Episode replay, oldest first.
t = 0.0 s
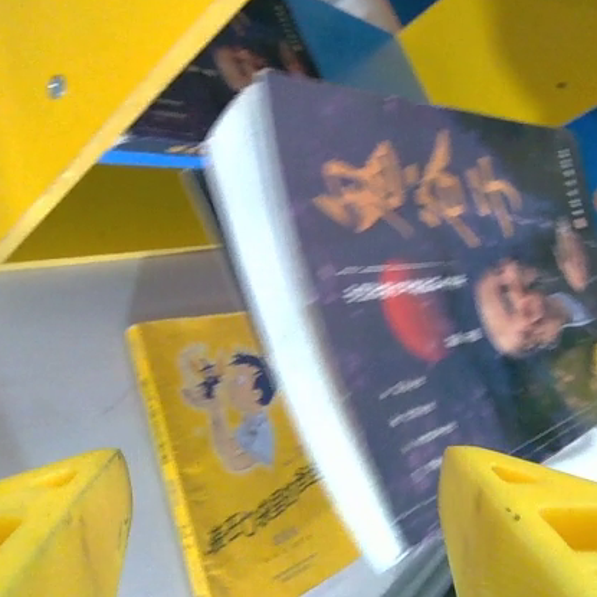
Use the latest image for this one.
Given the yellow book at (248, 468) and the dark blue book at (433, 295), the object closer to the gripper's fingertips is the dark blue book.
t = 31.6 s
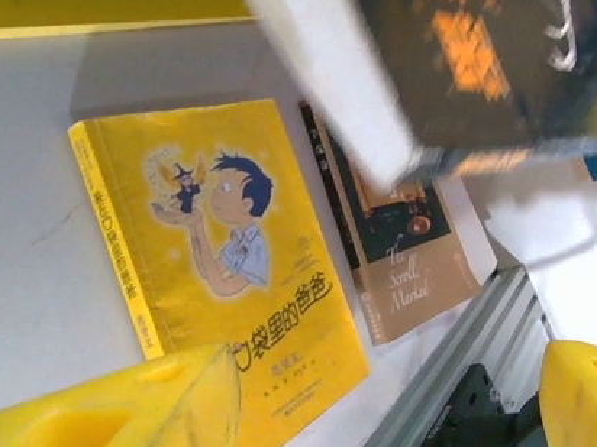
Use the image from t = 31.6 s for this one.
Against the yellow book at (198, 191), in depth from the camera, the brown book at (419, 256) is farther.
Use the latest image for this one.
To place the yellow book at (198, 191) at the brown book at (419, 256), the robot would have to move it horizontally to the right in the image.
